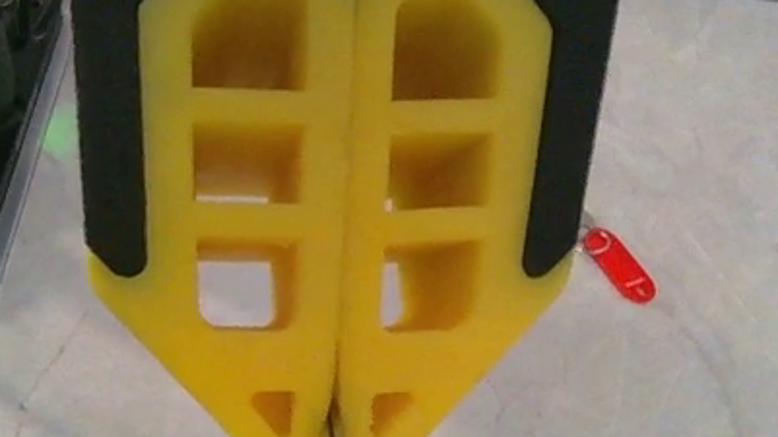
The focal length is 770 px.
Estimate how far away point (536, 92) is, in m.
0.076
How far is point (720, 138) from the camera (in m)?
0.487
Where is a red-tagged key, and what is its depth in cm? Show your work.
Position in the image: (608, 251)
Opposite edges: (589, 230), (649, 301)
Size in pixels = √((649 − 589)² + (301 − 230)²) = 93 px
True size ≈ 4.9 cm
Depth = focal length × true size / size in pixels = 770 × 4.9 / 93 = 40.6 cm
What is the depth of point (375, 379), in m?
0.083
